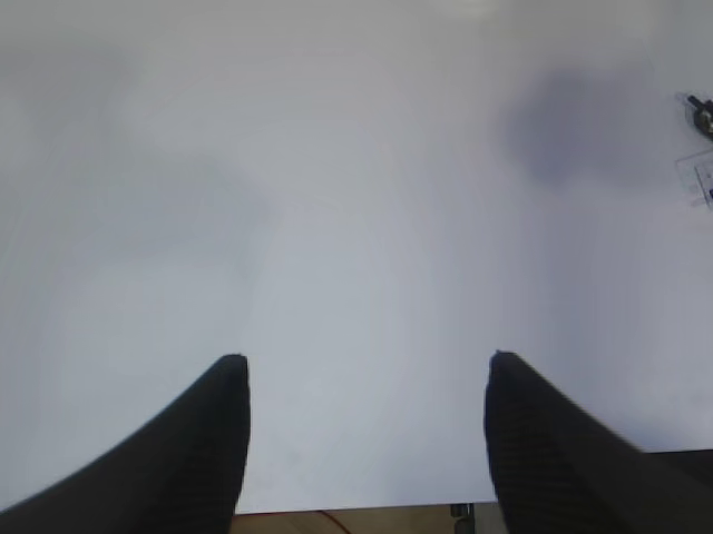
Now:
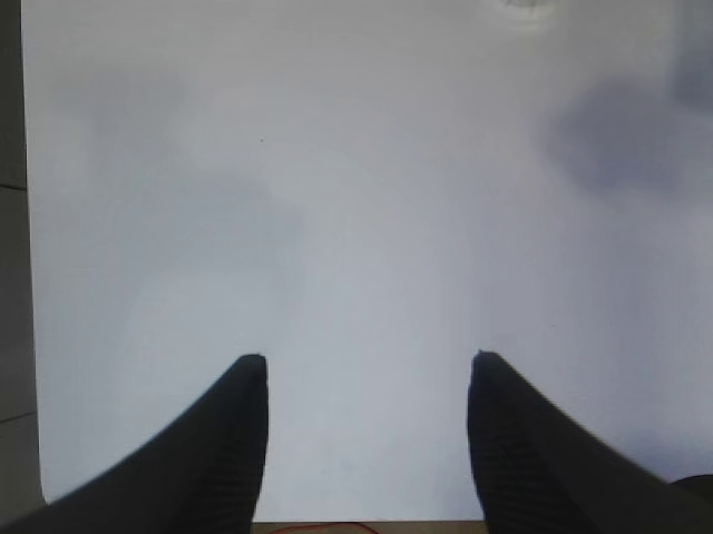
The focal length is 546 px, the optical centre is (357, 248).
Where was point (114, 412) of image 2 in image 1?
[47, 409]
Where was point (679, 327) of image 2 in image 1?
[614, 311]
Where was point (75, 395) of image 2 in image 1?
[4, 392]
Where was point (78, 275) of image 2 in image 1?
[4, 266]
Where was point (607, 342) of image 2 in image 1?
[547, 326]
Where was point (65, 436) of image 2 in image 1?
out of view
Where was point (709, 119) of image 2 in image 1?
[645, 107]
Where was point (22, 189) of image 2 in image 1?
out of view
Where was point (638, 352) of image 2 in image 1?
[576, 335]
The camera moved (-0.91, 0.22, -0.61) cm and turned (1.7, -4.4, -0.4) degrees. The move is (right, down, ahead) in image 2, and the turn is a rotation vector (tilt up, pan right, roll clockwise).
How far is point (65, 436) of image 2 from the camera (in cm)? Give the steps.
In image 1: out of view, so can't triangulate
Depth by eye ≈ 40.7 cm
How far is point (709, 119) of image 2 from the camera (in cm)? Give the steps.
In image 1: (645, 107)
Lens distortion: small
With the camera's turn undone = (645, 107) rotated by (-1.7, 4.4, 0.4) degrees = (700, 120)
Disparity in x = 700 - 709 = -9 px, too small to triangulate
Depth by eye ≈ 33.6 cm
